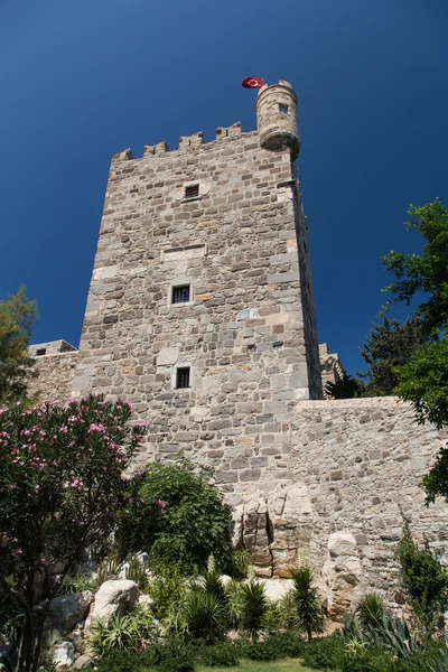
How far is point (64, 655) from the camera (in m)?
6.355
